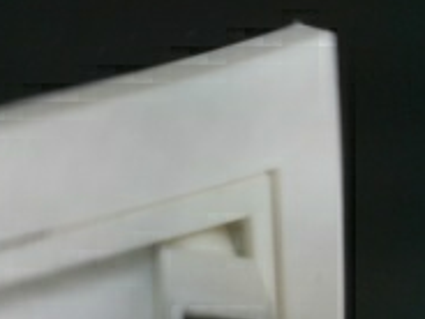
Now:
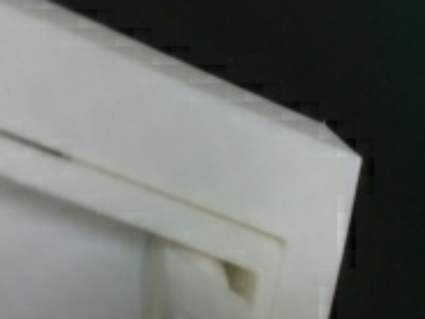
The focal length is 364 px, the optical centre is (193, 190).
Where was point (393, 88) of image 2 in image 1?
out of view
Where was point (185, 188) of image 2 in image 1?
[162, 185]
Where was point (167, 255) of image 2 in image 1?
[163, 256]
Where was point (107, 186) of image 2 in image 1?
[89, 232]
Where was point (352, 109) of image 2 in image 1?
out of view
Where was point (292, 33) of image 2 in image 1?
out of view
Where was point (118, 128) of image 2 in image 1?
[85, 173]
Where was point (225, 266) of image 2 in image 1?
[223, 231]
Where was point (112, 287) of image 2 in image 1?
[130, 316]
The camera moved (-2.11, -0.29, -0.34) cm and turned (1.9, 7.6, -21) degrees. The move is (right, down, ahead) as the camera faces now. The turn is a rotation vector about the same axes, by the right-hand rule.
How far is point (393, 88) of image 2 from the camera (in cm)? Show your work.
Match in image 1: out of view, so can't triangulate
Depth: about 14.4 cm
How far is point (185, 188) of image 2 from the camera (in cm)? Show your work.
Match in image 1: (162, 185)
Lens distortion: small
Corrected for the turn = (162, 185) rotated by (-1.9, -7.6, 21) degrees = (115, 177)
Shift in x = 115 - 185 = -70 px
Pixels from centre = 115 - 193 = -78 px
Depth = (focal length * move right - pixels from centre * move ahead) / shift = (364 * (-2.11) - (-78) * (-0.34)) / (-70) = (-768.04 - 26.52) / (-70) = -794.56 / (-70) = 11.4 cm
